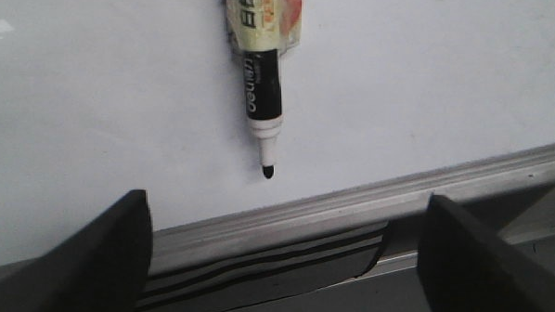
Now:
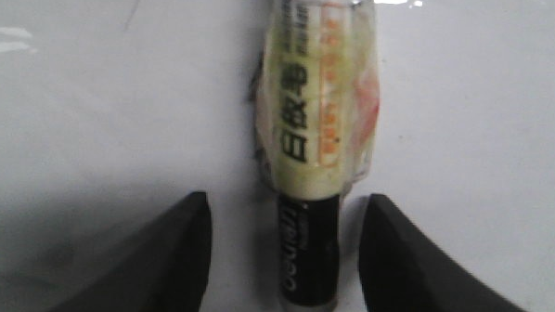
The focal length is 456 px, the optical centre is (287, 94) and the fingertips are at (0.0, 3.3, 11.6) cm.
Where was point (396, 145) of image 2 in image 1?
[317, 30]
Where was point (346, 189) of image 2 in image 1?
[282, 50]
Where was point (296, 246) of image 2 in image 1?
[254, 82]
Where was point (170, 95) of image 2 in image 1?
[171, 1]
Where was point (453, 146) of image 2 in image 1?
[353, 28]
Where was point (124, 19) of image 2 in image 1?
out of view
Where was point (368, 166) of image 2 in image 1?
[297, 40]
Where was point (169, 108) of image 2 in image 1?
[171, 10]
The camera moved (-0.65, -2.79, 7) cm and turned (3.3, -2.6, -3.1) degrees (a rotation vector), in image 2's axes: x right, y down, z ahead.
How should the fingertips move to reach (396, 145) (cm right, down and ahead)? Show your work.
Same point in image 1: (317, 30)
Lens distortion: small
Without the rotation = (317, 30) rotated by (-3.3, 2.6, 3.1) degrees = (340, 59)
Disparity in y = 59 - 145 = -86 px
Pixels from centre = 59 - 94 = -35 px
Depth = (focal length · move down - pixels from centre · move ahead) / disparity = (456 · (-2.79) - (-35) · 7) / (-86) = (-1272.24 - (-245)) / (-86) = -1027.24 / (-86) = 11.9 cm
Right of the camera = (x - centre x) · depth / focal length = (396 - 287) · 11.9 / 456 = 2.8 cm
Down from the camera = (y - centre y) · depth / focal length = (145 - 94) · 11.9 / 456 = 1.3 cm
From the fingertips = (right, down, depth) - fingertips = (2.8, 1.3, 11.9) - (0.0, 3.3, 11.6) = (2.8, -2.0, 0.3) cm
Between the fingers? no
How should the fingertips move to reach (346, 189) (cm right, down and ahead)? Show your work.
Same point in image 1: (282, 50)
Lens distortion: small
Without the rotation = (282, 50) rotated by (-3.3, 2.6, 3.1) degrees = (304, 77)
Disparity in y = 77 - 189 = -112 px
Pixels from centre = 77 - 94 = -17 px
Depth = (focal length · move down - pixels from centre · move ahead) / disparity = (456 · (-2.79) - (-17) · 7) / (-112) = (-1272.24 - (-119)) / (-112) = -1153.24 / (-112) = 10.3 cm
Right of the camera = (x - centre x) · depth / focal length = (346 - 287) · 10.3 / 456 = 1.3 cm
Down from the camera = (y - centre y) · depth / focal length = (189 - 94) · 10.3 / 456 = 2.1 cm
From the fingertips = (right, down, depth) - fingertips = (1.3, 2.1, 10.3) - (0.0, 3.3, 11.6) = (1.3, -1.2, -1.3) cm
Between the fingers? maybe
